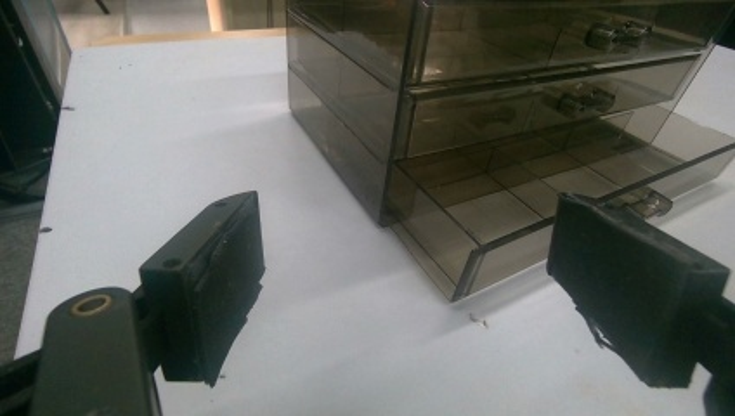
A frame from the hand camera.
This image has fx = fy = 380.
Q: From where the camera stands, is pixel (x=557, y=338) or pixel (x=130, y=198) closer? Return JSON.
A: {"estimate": "pixel (x=557, y=338)"}
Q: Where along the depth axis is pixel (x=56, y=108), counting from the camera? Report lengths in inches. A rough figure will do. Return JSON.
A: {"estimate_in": 47}
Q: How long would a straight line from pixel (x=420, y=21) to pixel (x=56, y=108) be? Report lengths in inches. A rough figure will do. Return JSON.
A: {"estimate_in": 59}
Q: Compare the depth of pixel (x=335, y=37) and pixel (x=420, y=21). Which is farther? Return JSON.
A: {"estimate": "pixel (x=335, y=37)"}
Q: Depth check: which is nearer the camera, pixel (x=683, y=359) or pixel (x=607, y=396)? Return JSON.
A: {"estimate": "pixel (x=683, y=359)"}
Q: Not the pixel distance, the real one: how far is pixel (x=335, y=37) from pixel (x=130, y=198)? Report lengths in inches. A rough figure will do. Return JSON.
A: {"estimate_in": 5}
